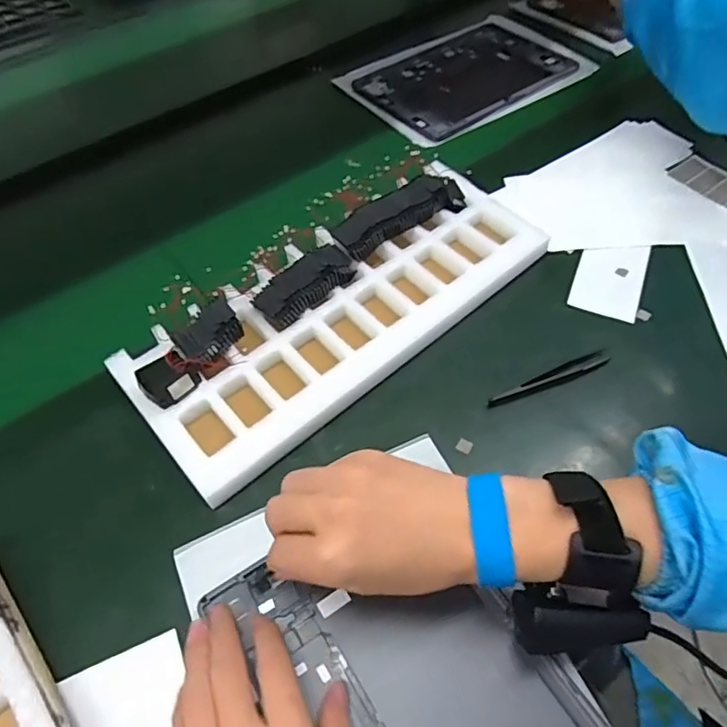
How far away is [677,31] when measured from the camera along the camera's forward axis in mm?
506

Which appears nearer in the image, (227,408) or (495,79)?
(227,408)

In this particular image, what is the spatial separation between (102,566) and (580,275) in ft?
1.51

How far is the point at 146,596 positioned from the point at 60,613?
5.4 cm

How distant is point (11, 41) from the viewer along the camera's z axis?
2.798 feet

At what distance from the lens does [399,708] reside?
32.5 centimetres

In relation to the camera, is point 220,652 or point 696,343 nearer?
point 220,652

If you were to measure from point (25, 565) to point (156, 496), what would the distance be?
0.307ft

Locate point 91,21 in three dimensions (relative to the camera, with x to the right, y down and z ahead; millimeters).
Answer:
(-431, -541, 889)

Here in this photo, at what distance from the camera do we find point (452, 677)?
333 mm

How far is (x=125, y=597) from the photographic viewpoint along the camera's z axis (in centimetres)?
36.0

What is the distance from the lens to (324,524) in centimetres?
29.2

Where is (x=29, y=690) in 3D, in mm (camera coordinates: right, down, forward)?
(-188, 184, 309)

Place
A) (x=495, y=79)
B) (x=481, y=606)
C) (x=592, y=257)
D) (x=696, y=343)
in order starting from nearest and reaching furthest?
(x=481, y=606), (x=696, y=343), (x=592, y=257), (x=495, y=79)

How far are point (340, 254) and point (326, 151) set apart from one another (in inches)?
15.46

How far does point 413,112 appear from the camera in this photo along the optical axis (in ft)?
2.30

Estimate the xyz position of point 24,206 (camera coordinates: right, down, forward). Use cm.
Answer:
(-41.8, -19.4, 68.7)

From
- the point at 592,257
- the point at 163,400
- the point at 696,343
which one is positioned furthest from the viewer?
the point at 592,257

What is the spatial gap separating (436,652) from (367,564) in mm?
99

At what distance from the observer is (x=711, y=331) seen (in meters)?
0.47

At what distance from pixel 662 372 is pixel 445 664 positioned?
284 millimetres

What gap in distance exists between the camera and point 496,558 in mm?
298
